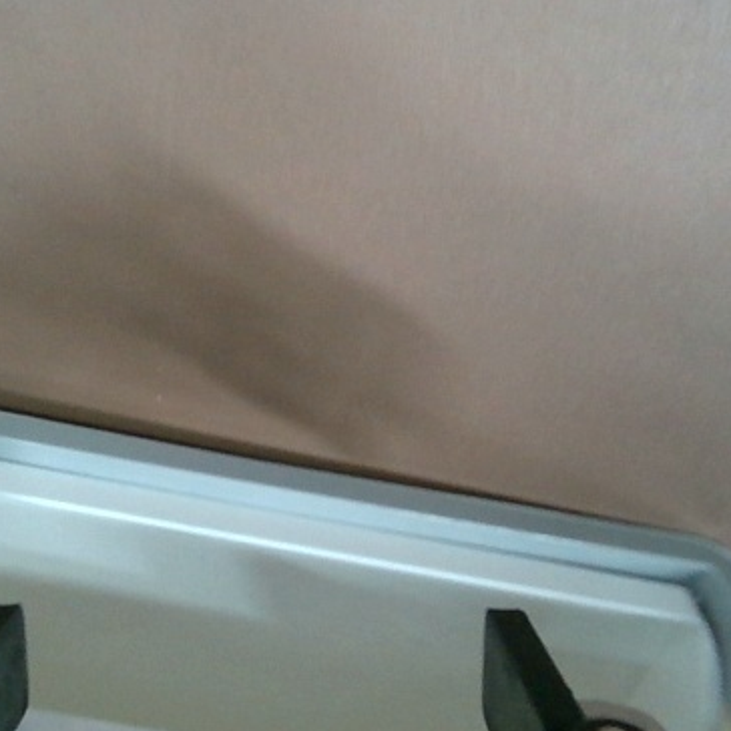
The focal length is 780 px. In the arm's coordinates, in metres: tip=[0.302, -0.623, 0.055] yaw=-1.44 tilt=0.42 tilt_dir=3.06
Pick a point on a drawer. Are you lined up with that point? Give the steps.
Drawer: pixel (239, 533)
Going straight down, the gripper lands at: (254, 652)
Gap right in the image: about -0.009 m
Gap up in the image: about 0.000 m
Image right, in the arm's axes = (cos(yaw), sin(yaw)) = (cos(-1.44), sin(-1.44)) = (0.130, -0.991)
Image up, in the arm's axes = (-sin(yaw), cos(yaw)) = (0.991, 0.130)
Move = gap right * image right + gap up * image up = -0.009 * (0.130, -0.991) + 0.000 * (0.991, 0.130) = (-0.001, 0.009) m
Goal = tip + move = (0.302, -0.623) + (-0.001, 0.009) = (0.301, -0.614) m
Distance to move = sqrt((-0.001)^2 + 0.009^2) = 0.009 m
Lined up (within 0.02 m)? 0.009 < 0.02, so yes
